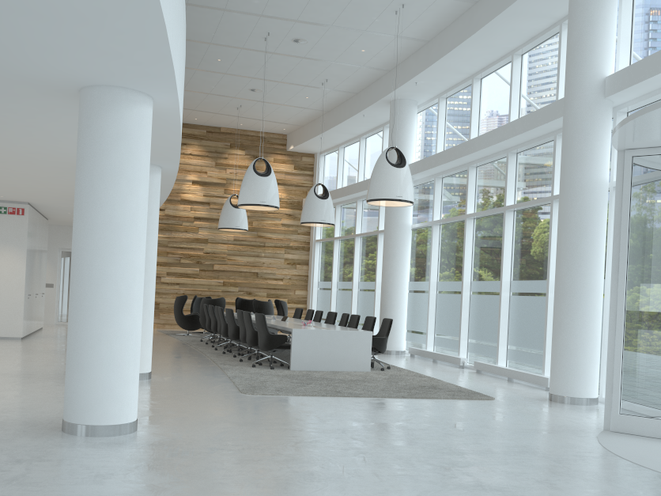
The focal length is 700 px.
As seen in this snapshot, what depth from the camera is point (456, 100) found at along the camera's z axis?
16.2 meters

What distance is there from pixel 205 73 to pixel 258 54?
2.13m

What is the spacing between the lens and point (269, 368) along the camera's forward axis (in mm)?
12247

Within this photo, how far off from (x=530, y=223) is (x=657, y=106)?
6.58m

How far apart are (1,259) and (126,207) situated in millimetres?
10754

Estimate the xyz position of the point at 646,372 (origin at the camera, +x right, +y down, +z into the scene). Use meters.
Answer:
(3.41, 1.35, 7.61)

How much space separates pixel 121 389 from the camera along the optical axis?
6.16 metres

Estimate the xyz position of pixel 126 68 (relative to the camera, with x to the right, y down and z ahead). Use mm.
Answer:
(-1654, -1447, 5730)

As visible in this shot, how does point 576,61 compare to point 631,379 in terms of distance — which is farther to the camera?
point 576,61

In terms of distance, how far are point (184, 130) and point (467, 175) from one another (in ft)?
36.9

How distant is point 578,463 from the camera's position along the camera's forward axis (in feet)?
19.9

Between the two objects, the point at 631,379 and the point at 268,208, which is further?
the point at 268,208

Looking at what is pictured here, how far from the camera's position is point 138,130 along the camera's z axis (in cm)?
636

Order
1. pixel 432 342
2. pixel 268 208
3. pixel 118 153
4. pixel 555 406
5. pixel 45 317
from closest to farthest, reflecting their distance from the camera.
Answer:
1. pixel 118 153
2. pixel 555 406
3. pixel 268 208
4. pixel 432 342
5. pixel 45 317

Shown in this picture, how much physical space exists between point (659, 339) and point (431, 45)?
8.95m

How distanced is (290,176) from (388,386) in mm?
14275

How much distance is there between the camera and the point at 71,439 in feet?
19.3

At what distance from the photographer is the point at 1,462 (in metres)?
5.01

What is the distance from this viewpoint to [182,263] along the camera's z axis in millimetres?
22691

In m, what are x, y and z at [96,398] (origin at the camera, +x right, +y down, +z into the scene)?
(-2.07, 1.32, 6.05)

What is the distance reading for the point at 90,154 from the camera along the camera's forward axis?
6216 mm

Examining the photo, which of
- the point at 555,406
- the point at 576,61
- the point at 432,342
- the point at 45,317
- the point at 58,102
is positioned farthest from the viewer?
the point at 45,317
